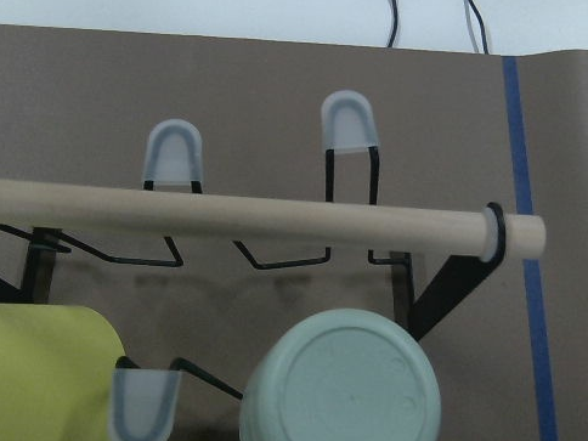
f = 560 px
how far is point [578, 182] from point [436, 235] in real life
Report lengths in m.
It comes to 0.250 metres.
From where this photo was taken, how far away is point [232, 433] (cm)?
I'd say 31.8 centimetres.
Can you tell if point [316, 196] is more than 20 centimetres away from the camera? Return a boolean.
True
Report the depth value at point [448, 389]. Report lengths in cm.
Estimated at 32.5 centimetres.
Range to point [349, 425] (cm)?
17.3 centimetres, roughly.
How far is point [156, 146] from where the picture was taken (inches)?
Around 8.0 inches.
